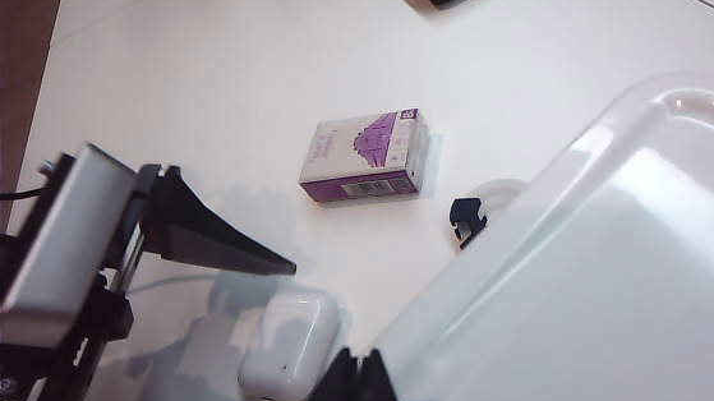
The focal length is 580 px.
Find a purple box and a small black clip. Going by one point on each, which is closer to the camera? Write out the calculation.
Purple box: pixel (371, 155), depth ≈ 35.4 cm
Small black clip: pixel (466, 219), depth ≈ 31.1 cm
Compare the depths: 31.1 < 35.4
Closer to the camera: small black clip
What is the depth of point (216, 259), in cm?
31.2
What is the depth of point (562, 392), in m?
0.251
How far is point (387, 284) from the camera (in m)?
0.320
